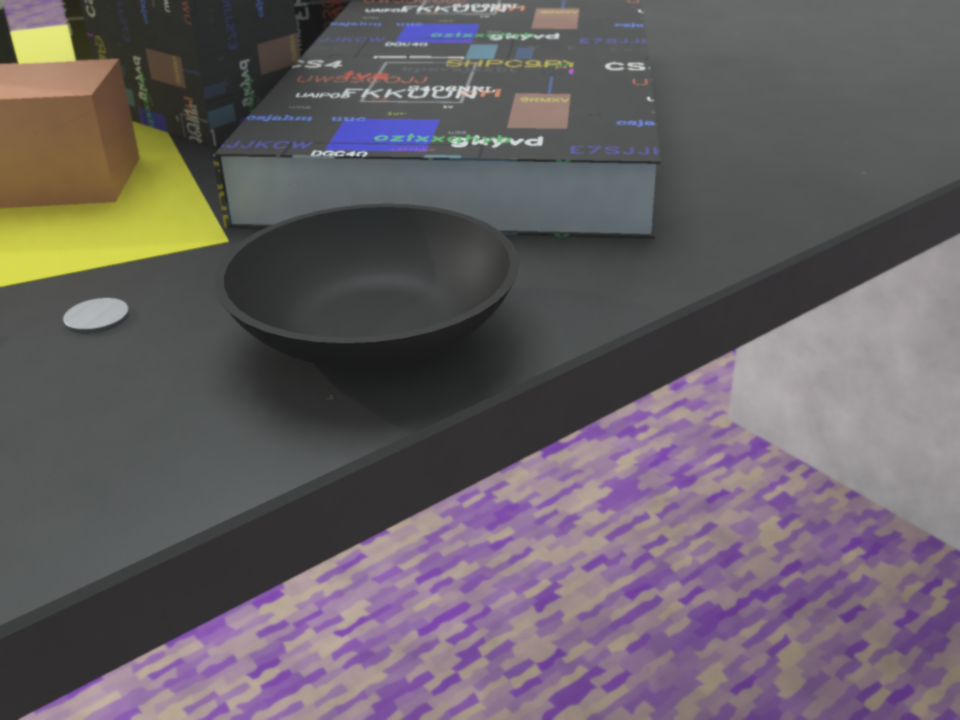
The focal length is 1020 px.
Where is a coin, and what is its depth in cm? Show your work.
Position in the image: (96, 315)
Edges: (64, 323), (127, 307)
Span in the image = √((127 - 64)² + (323 - 307)²) = 65 px
True span ≈ 2.1 cm
Depth = focal length · true span / span in the image = 1020 · 2.1 / 65 = 33.0 cm
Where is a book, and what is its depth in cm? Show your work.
Position in the image: (459, 119)
Edges: (253, 110), (655, 120)
Span in the image = √((655 - 253)² + (120 - 110)²) = 402 px
True span ≈ 17.0 cm
Depth = focal length · true span / span in the image = 1020 · 17.0 / 402 = 43.1 cm
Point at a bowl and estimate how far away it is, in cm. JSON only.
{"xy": [367, 283], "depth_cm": 35.7}
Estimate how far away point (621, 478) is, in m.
1.36
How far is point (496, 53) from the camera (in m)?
0.50
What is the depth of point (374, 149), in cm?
39.3
